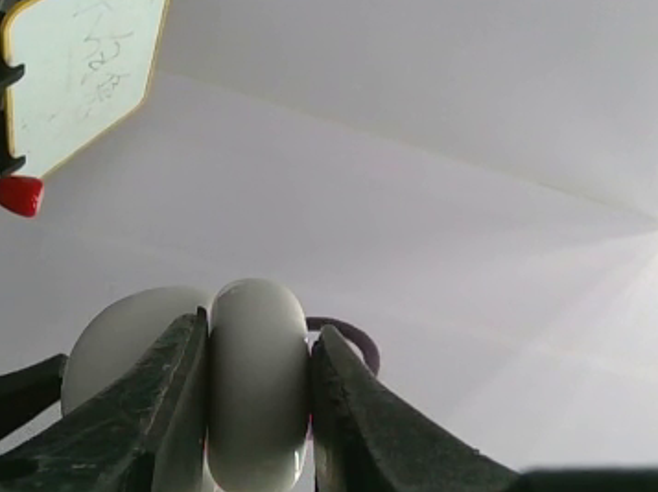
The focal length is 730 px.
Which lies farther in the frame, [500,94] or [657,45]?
[500,94]

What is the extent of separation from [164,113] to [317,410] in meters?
0.856

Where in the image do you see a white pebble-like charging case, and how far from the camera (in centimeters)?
[258,395], 13.0 centimeters

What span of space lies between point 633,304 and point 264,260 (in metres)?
0.540

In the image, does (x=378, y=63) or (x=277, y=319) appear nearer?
(x=277, y=319)

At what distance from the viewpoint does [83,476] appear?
70mm

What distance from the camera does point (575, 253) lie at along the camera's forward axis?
105.9 cm

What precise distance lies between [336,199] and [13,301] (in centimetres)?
42.5

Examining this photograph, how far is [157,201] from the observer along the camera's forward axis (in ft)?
2.932

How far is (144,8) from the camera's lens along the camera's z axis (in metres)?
0.704

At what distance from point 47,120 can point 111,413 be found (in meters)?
0.684

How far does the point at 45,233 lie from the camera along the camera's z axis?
2.761ft

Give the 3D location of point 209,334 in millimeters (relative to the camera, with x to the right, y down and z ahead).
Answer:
(-23, 17, 138)

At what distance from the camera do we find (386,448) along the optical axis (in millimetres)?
83

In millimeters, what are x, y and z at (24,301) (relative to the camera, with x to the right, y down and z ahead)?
(-356, 65, 817)

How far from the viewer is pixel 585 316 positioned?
3.404 ft

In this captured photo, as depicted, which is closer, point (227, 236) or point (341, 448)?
point (341, 448)

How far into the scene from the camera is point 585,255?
1063 mm
